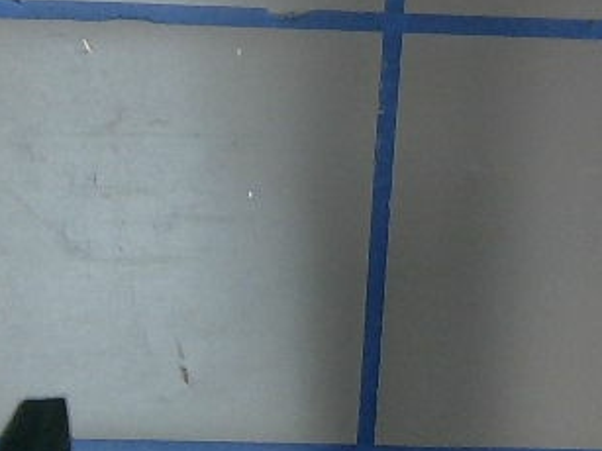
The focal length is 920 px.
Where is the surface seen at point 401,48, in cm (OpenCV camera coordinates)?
(5.0, -8.9, 46.1)

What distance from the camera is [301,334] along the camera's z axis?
498 mm

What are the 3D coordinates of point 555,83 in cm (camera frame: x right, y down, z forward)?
(13.0, -7.3, 46.9)

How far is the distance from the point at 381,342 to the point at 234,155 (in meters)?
0.13

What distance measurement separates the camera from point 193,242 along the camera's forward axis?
48.2 cm

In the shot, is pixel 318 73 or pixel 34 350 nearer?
pixel 318 73

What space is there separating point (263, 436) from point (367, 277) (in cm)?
10.7

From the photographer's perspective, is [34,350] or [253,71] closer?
[253,71]

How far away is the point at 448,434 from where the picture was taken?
1.698 ft

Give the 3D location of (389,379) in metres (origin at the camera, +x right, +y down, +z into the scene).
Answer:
(0.048, 0.084, 0.507)

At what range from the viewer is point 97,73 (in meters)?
0.46

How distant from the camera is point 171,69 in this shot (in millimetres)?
458

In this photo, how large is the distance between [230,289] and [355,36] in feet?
0.48

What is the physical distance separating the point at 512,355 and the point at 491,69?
15.7cm

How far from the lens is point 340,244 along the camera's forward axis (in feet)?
1.59

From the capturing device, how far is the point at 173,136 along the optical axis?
0.47 m

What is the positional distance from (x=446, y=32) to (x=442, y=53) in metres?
0.01

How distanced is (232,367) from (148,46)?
178 millimetres

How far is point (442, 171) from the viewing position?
1.569 ft

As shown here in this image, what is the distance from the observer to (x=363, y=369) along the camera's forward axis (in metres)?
0.51
